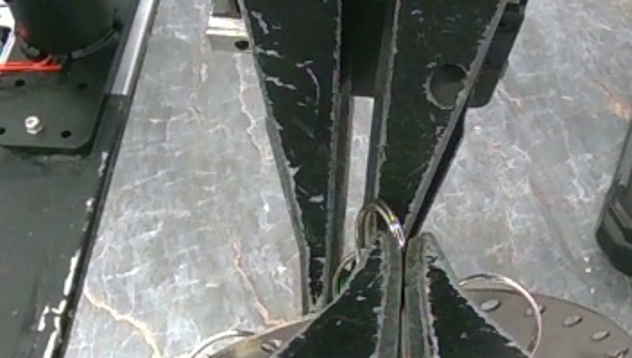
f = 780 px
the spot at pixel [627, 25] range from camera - 22.2 inches
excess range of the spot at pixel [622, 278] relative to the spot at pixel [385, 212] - 11.1 inches
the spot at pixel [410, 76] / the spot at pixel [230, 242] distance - 13.0 inches
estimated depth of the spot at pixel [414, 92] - 5.9 inches
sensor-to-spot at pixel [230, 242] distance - 18.3 inches
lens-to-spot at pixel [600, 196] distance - 18.7 inches
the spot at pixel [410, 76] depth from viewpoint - 5.8 inches
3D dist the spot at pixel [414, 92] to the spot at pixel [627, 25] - 18.9 inches
